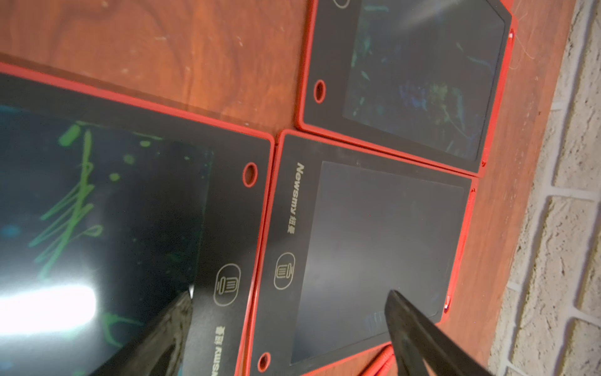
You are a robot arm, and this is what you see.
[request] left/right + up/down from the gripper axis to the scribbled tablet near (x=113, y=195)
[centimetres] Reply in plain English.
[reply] In the gripper's own frame, pointing the fingers straight at the scribbled tablet near (x=113, y=195) calls for a shift of 6.8 cm left and 5.0 cm up.
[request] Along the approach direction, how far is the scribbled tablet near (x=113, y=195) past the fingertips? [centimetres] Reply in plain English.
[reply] The gripper's remaining advance to be level with the scribbled tablet near (x=113, y=195) is 0.6 cm.
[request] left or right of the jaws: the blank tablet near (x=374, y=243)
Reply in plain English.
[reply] The blank tablet near (x=374, y=243) lies to the gripper's right.
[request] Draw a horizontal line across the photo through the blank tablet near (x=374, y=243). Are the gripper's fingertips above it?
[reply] No.
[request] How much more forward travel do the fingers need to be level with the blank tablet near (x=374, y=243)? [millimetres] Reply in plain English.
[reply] The blank tablet near (x=374, y=243) lies ahead of the gripper tips, along the gripper axis, by 60 mm.
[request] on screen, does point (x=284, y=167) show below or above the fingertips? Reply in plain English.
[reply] Point (x=284, y=167) appears above the fingertips in the picture.
